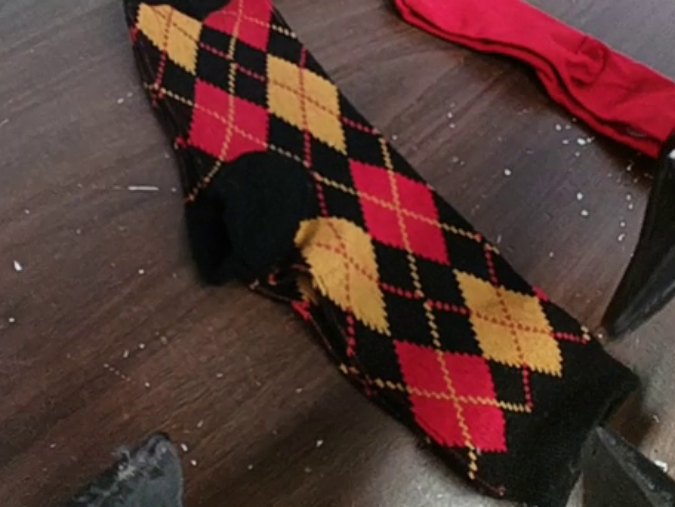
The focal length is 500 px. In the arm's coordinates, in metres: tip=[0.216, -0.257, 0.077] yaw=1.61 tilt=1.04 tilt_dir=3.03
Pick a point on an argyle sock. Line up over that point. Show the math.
Argyle sock: pixel (307, 209)
Where the gripper would land: (335, 479)
Gap right in the picture: about -0.017 m
Gap up in the picture: about 0.093 m
Picture right, in the arm's axes = (cos(yaw), sin(yaw)) = (cos(1.61), sin(1.61)) = (-0.039, 0.999)
Picture up, in the arm's axes = (-sin(yaw), cos(yaw)) = (-0.999, -0.039)
Move = gap right * picture right + gap up * picture up = -0.017 * (-0.039, 0.999) + 0.093 * (-0.999, -0.039) = (-0.092, -0.021) m
New position = tip + move = (0.216, -0.257) + (-0.092, -0.021) = (0.124, -0.278) m
Distance to move = sqrt((-0.092)^2 + (-0.021)^2) = 0.094 m
Lined up before moving (within 0.02 m)? 0.094 >= 0.02, so no
